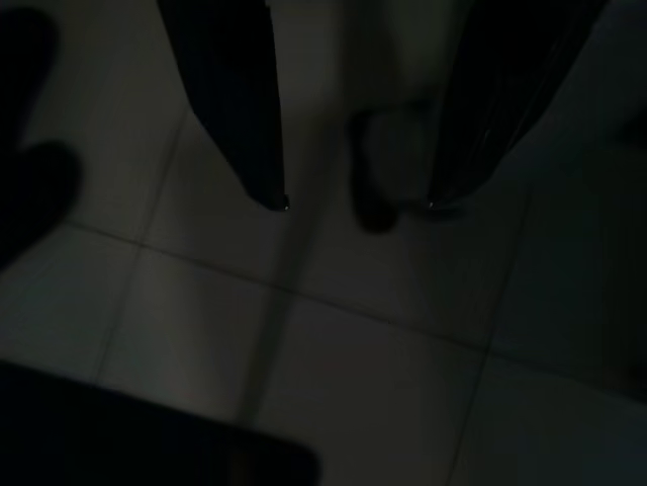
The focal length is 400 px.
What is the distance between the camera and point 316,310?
667 millimetres

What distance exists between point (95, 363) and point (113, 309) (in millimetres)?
97

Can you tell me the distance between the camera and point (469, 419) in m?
0.68

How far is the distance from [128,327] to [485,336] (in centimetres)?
60.1

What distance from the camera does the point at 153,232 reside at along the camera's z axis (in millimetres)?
668

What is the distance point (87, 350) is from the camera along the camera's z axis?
667 mm

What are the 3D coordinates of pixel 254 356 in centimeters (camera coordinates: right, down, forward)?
(-11.6, 17.5, 66.8)

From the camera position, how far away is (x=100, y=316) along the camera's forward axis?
2.188 ft

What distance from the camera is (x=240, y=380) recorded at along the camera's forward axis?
0.67m

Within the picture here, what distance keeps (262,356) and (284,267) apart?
0.15 meters

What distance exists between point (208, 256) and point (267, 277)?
0.341ft

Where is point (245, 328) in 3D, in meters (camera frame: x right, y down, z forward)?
(-0.131, 0.128, 0.667)

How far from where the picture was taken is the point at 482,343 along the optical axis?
0.68 metres

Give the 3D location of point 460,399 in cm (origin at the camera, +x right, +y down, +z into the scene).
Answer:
(23.3, 25.2, 68.1)

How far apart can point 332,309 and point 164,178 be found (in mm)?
355

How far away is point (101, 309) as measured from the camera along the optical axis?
667 millimetres

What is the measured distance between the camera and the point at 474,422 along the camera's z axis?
2.245 feet

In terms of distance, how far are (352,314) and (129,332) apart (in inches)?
14.65
